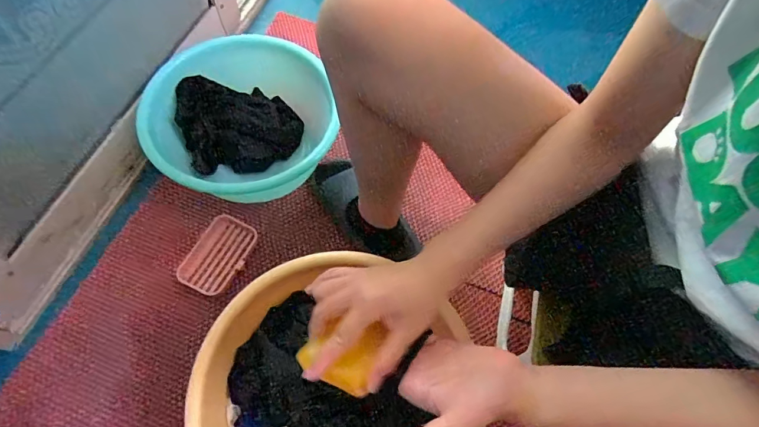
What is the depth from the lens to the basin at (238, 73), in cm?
76.8
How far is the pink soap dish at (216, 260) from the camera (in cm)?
72.8
